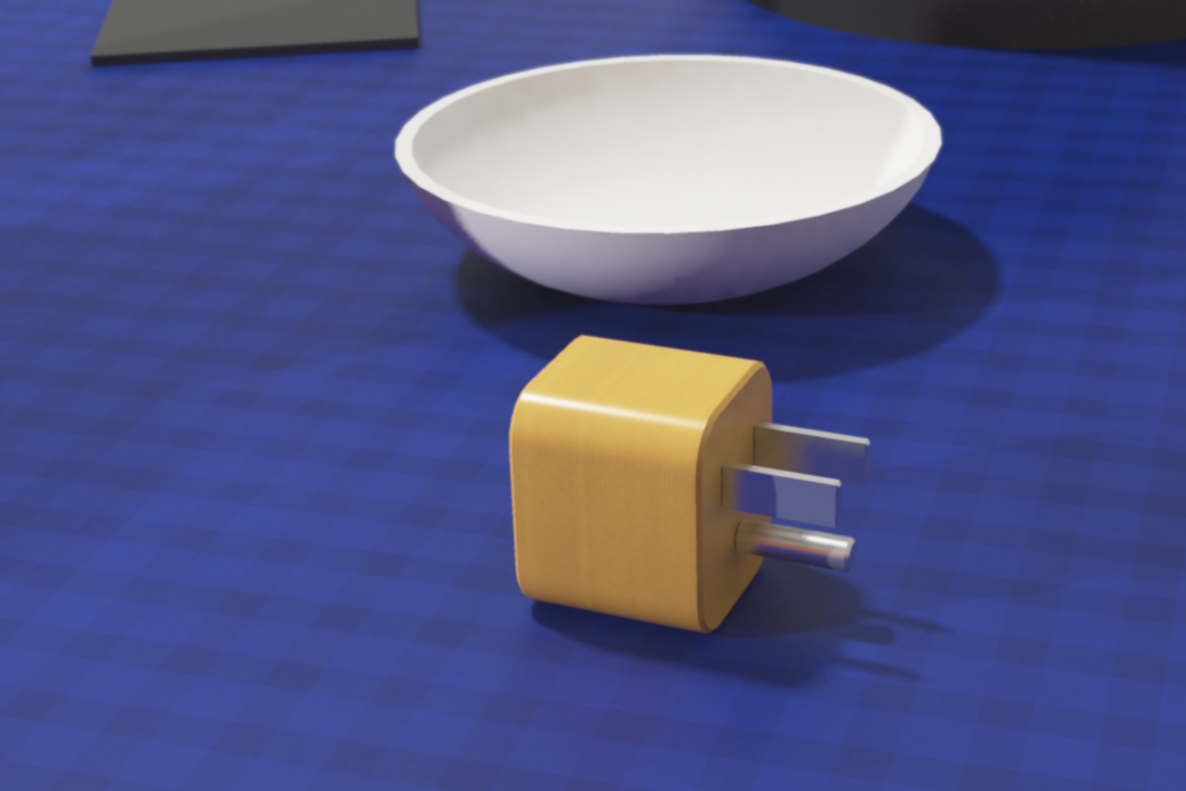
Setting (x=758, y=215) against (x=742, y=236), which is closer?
(x=742, y=236)

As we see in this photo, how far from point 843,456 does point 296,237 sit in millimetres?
175

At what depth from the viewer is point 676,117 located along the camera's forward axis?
1.493ft

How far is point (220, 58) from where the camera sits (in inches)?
21.80

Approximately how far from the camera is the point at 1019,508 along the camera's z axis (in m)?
0.328

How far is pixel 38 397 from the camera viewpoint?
0.375 meters

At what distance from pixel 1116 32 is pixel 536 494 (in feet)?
0.974

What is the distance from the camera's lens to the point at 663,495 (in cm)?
28.7

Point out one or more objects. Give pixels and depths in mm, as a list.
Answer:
- charger (666, 483): 286 mm

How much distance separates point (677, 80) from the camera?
456 millimetres

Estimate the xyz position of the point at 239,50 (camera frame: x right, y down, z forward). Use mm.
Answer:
(-89, -87, 553)

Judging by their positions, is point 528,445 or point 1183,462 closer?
point 528,445

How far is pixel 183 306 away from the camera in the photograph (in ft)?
1.343

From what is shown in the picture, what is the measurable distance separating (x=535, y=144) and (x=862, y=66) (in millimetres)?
118

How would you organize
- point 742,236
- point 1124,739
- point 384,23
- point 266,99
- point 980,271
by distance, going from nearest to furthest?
point 1124,739 → point 742,236 → point 980,271 → point 266,99 → point 384,23

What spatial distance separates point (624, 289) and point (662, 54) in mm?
177

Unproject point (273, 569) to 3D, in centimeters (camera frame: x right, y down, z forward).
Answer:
(-4.6, 2.5, 31.9)

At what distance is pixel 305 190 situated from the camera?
464 millimetres
